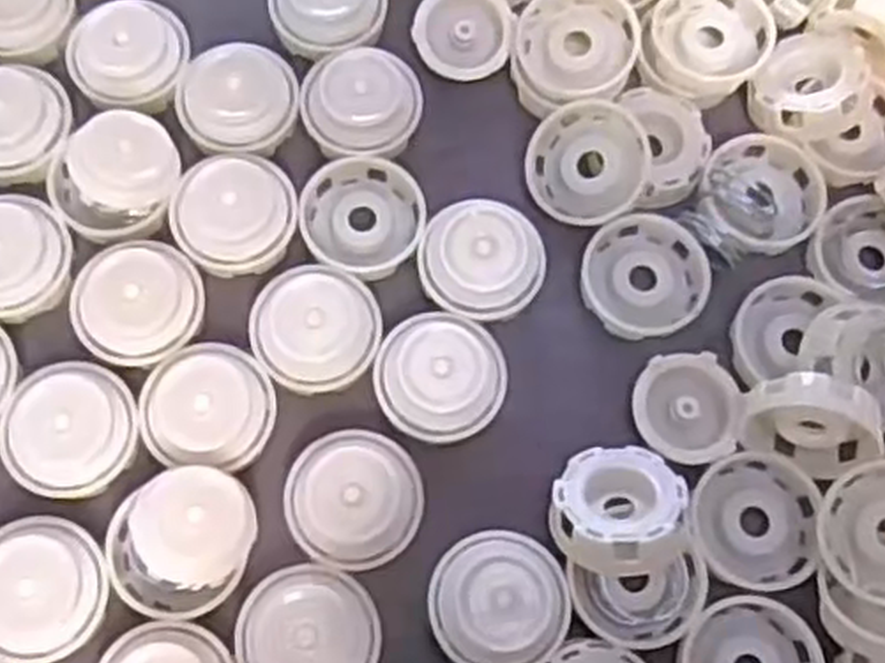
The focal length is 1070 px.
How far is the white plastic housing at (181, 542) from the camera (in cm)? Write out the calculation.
Opposite edges: (104, 542), (256, 542)
Real size ≈ 6.9 cm
Size in pixels = 256 − 104 = 152 px
Depth = focal length × real size ÷ size in pixels = 1070 × 6.9 ÷ 152 = 48.6 cm
